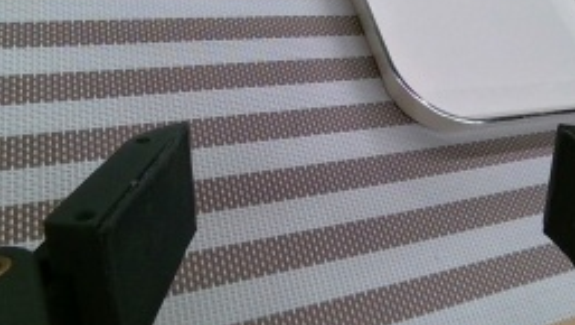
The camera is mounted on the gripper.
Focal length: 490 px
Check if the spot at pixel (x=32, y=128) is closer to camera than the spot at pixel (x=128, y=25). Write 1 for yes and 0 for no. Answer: 1
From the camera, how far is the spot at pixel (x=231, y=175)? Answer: 164 mm
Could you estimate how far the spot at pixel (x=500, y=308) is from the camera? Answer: 164 mm
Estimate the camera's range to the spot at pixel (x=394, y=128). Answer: 187 mm
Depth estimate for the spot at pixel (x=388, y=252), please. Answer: 165 mm
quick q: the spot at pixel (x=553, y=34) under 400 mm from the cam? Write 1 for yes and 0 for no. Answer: 1
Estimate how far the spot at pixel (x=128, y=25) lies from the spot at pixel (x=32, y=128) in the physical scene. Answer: 51 mm
